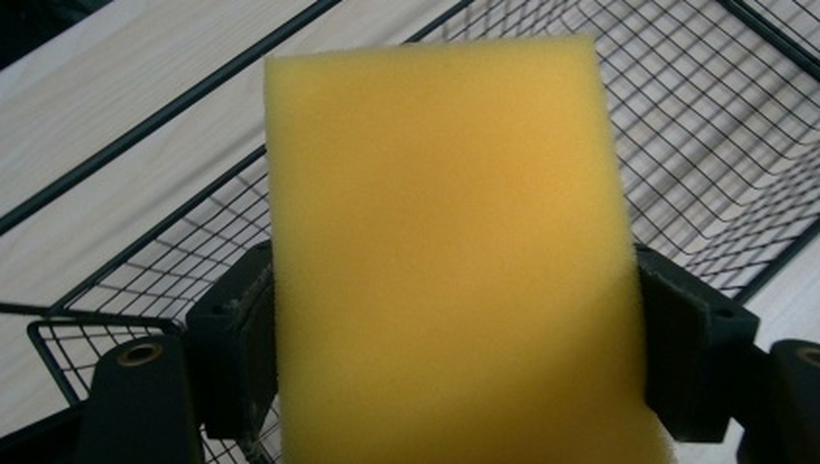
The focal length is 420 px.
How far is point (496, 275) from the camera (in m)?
0.08
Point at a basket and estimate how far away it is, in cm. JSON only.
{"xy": [710, 62], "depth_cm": 23.9}
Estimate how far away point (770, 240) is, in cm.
21.4
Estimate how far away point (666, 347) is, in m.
0.07
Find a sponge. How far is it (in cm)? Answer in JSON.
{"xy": [459, 337], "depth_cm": 7.5}
